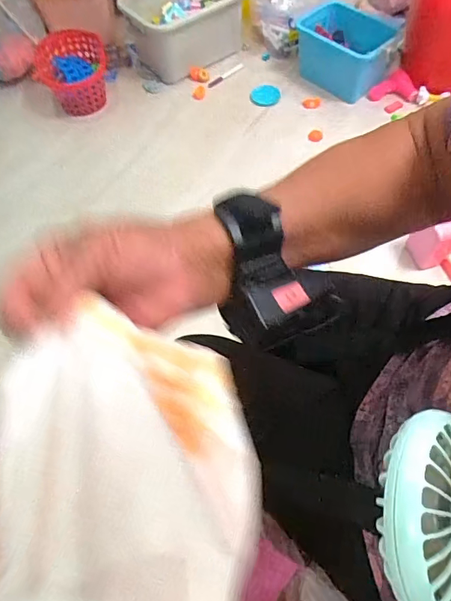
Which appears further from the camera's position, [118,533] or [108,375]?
[108,375]

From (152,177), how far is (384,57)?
73.9 cm

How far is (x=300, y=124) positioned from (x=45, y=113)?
30.04 inches

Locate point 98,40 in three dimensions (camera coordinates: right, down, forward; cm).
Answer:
(-39.1, -80.4, 136.6)

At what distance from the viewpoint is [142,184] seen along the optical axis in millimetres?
1386

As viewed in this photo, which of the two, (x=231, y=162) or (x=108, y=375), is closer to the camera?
(x=108, y=375)

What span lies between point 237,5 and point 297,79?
0.986ft

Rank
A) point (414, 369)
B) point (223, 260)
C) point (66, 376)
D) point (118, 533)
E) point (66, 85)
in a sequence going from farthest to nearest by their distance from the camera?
point (66, 85) > point (414, 369) > point (223, 260) > point (66, 376) > point (118, 533)

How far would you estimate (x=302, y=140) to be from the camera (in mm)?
1339

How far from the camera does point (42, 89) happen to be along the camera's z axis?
129.9cm

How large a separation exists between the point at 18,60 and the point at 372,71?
42.27 inches

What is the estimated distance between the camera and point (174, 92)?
1.35 m

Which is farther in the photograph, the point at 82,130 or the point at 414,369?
the point at 82,130

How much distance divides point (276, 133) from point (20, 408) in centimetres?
130.3

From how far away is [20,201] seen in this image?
137.7cm

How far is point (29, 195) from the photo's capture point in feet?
4.50

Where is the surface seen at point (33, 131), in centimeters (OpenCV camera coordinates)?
(-57.4, -50.6, 132.1)

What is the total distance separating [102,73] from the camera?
53.35 inches

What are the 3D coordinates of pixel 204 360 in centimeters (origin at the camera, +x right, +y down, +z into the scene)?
(-1.0, 3.0, 21.9)

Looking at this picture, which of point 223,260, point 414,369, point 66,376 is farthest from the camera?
point 414,369

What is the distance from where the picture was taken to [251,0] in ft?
4.72

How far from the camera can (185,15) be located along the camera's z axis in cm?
140.4

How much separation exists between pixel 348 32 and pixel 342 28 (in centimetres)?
2.2
